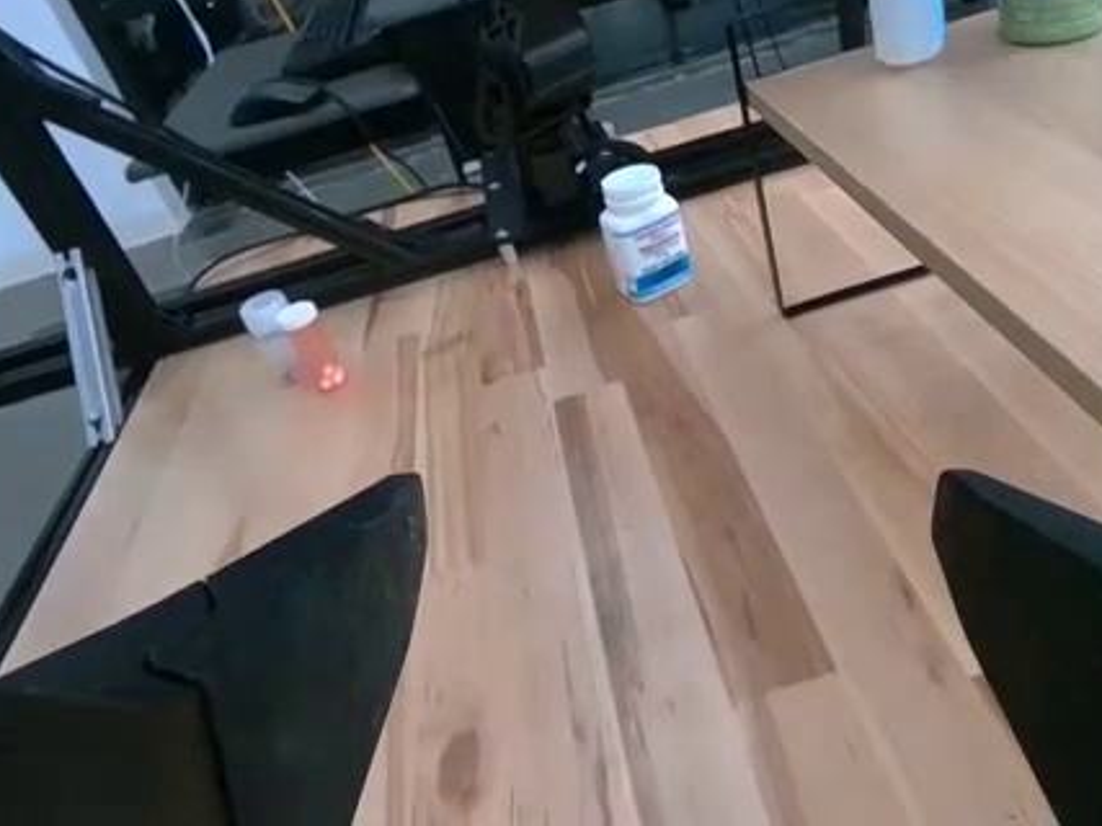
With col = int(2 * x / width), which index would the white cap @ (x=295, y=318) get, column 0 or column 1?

column 0

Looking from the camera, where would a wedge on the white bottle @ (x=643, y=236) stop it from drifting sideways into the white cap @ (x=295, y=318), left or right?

left

